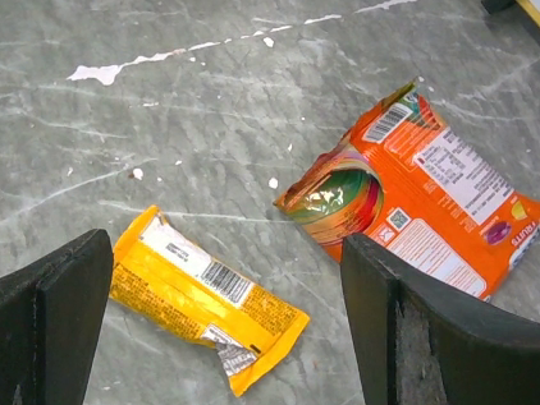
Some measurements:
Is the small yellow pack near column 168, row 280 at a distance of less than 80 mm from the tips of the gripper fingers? No.
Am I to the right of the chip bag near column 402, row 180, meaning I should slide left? No.
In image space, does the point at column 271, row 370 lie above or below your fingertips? In the photo, the point at column 271, row 370 is below the fingertips.
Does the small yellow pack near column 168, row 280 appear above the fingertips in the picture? No.
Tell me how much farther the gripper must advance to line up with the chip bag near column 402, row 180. 12.7 cm from the fingertips.
